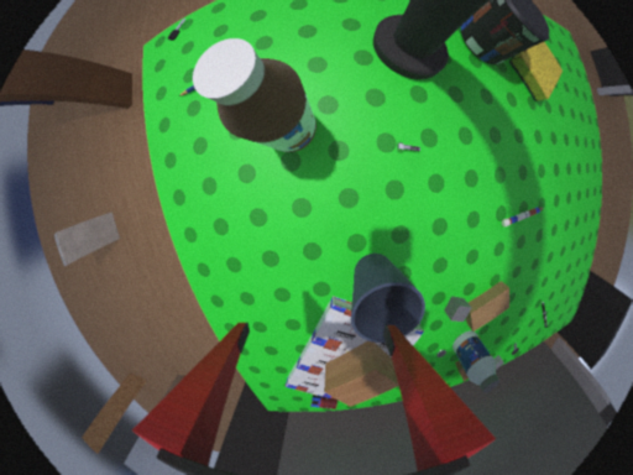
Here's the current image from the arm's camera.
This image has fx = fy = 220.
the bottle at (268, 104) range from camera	9 cm
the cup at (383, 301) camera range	23 cm
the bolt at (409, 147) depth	20 cm
